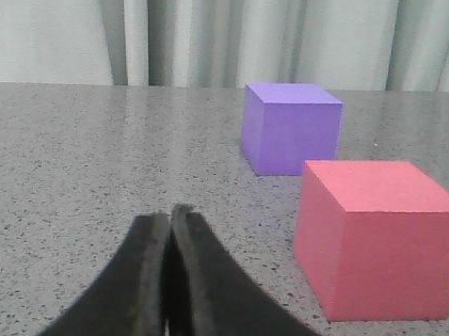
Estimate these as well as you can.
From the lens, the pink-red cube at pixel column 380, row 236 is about 23.8 centimetres away.
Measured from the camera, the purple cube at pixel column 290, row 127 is 39.7 centimetres away.
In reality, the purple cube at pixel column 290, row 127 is 7.9 centimetres wide.
